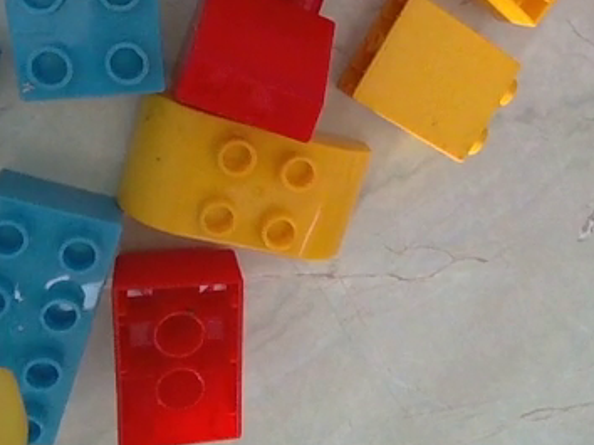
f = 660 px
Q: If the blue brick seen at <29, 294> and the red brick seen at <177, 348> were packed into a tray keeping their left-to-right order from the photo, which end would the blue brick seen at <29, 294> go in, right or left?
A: left
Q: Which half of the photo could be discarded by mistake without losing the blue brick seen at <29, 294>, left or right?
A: right
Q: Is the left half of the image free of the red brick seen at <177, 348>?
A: no
